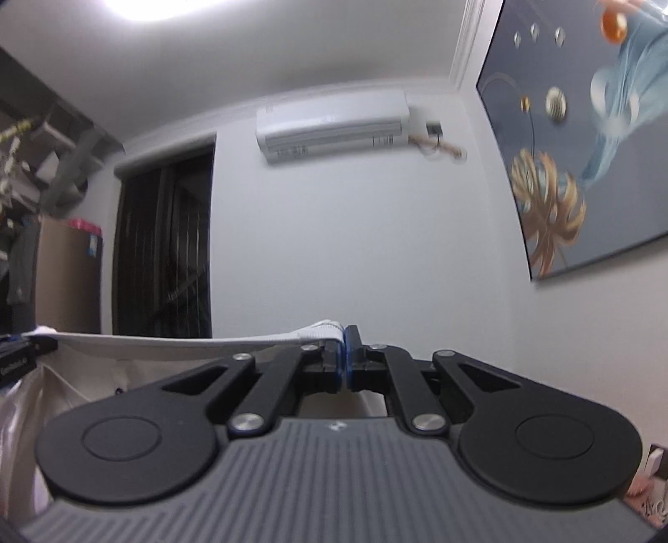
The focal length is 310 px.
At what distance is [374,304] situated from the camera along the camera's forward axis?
1.476 metres

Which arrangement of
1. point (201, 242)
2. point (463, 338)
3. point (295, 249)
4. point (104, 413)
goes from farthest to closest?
point (201, 242) > point (295, 249) > point (463, 338) > point (104, 413)

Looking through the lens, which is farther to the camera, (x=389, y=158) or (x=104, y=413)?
(x=389, y=158)

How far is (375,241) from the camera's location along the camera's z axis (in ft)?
5.034

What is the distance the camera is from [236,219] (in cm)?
164.6

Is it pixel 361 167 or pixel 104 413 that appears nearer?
pixel 104 413

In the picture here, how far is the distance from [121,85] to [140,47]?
12.90 inches

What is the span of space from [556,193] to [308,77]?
142.2 centimetres

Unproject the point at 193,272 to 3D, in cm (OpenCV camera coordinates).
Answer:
(-87.4, 7.5, 172.2)

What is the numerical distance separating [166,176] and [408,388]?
2248mm

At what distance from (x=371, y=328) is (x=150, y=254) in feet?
4.867

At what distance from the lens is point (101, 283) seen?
170.4cm

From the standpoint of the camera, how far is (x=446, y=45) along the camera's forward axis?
4.336 feet

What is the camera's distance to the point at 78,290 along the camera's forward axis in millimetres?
1473

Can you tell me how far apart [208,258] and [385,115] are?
1226mm

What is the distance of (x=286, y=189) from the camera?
163.7 centimetres

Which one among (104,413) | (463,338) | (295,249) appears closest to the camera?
(104,413)

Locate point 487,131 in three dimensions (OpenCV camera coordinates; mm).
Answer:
(753, -651, 1356)

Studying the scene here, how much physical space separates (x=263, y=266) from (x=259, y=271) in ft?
0.113

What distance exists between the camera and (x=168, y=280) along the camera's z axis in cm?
176.7

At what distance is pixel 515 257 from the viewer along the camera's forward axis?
4.214 feet

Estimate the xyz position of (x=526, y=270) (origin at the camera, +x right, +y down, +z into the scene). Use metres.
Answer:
(0.817, 0.047, 1.187)

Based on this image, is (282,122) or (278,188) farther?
(278,188)
